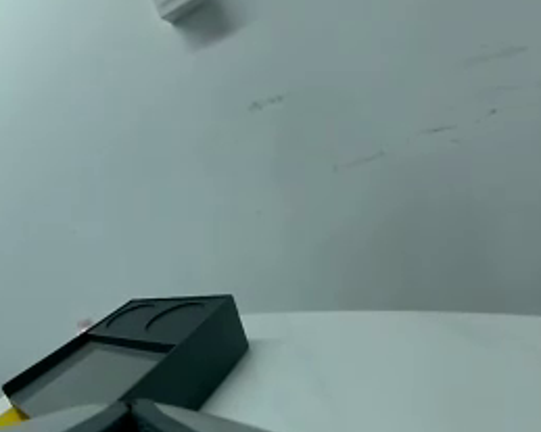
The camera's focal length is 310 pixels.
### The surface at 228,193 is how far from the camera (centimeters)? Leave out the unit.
65

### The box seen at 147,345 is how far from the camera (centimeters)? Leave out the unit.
32

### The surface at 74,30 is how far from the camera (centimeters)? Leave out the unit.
61

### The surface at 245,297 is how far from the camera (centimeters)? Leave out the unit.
70

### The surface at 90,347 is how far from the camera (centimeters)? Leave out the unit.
36

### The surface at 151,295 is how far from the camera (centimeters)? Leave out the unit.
74

